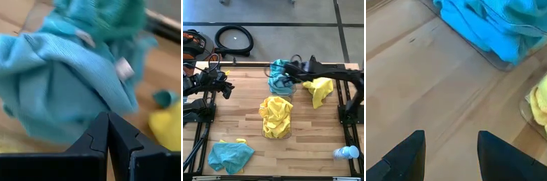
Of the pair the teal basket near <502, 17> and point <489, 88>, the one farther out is point <489, 88>.
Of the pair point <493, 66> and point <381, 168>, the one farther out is point <493, 66>.
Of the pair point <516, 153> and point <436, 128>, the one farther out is point <436, 128>.
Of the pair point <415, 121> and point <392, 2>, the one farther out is point <392, 2>.
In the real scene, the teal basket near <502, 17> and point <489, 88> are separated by 10.5 centimeters, point to point.
